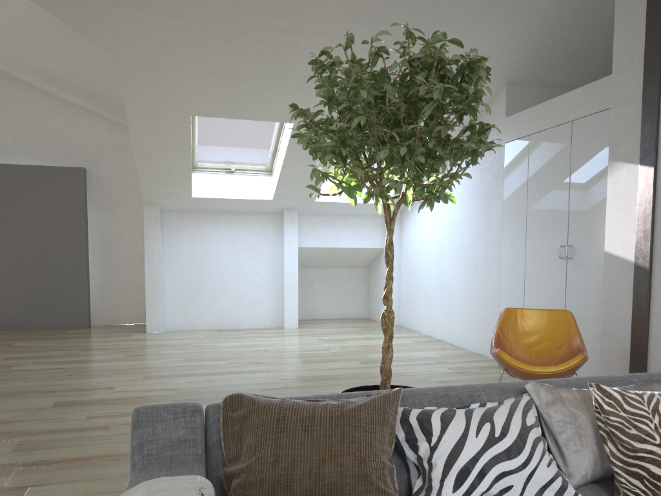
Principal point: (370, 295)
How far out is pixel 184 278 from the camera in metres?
7.93

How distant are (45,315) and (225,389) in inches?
183

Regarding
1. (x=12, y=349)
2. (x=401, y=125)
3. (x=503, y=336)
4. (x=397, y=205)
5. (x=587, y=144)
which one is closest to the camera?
(x=401, y=125)

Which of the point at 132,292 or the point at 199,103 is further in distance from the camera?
the point at 132,292

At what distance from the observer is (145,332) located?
25.5 ft

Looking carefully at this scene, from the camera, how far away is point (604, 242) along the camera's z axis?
14.6ft

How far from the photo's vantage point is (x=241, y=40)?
15.9 ft

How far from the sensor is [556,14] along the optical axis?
16.2 feet

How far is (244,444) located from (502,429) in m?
0.77

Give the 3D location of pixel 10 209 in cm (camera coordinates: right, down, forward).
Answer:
(-484, -115, 770)

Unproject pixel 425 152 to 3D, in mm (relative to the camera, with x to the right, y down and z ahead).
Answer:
(208, -544, 2175)

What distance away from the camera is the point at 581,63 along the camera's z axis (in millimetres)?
5616

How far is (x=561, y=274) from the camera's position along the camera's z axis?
4973 mm

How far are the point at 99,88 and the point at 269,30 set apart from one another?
271 cm

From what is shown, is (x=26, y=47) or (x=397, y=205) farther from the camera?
(x=26, y=47)

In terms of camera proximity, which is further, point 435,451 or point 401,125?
point 401,125

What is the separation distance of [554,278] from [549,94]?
2.14m

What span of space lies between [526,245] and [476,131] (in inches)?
139

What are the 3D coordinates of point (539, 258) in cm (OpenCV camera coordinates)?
(156, -34, 527)

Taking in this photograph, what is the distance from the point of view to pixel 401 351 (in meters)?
6.51

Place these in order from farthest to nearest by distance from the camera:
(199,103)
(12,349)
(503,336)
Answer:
(12,349), (199,103), (503,336)

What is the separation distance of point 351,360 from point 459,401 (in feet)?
13.3

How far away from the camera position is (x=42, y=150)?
316 inches
